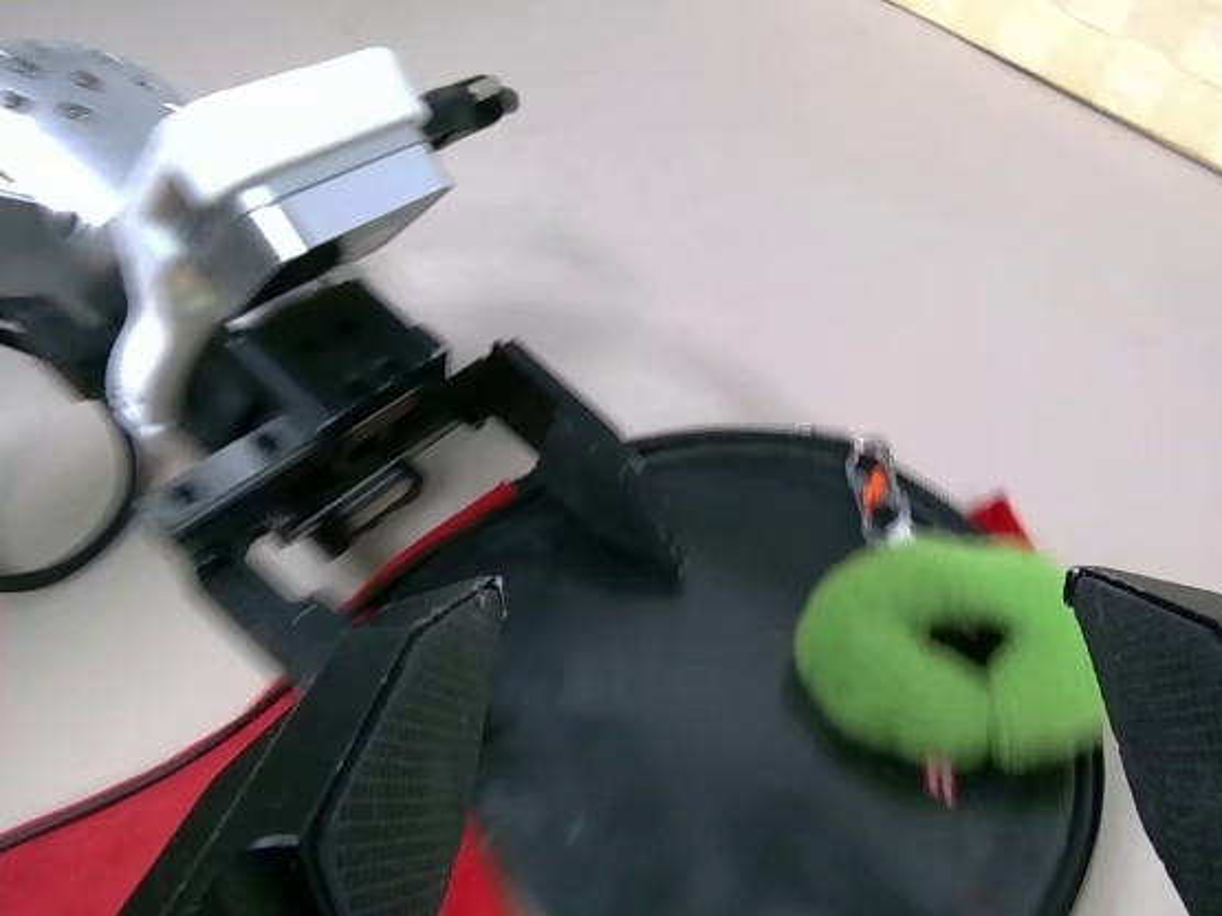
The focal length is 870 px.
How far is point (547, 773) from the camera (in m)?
0.198
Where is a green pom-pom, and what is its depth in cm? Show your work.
Location: (897, 692)
Edge pixels: (948, 536), (948, 758)
Apparent size = 758 − 536 = 222 px
Physical size ≈ 5.2 cm
Distance = focal length × physical size / apparent size = 870 × 5.2 / 222 = 20.4 cm
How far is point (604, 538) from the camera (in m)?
0.228
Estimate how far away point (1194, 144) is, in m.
0.408
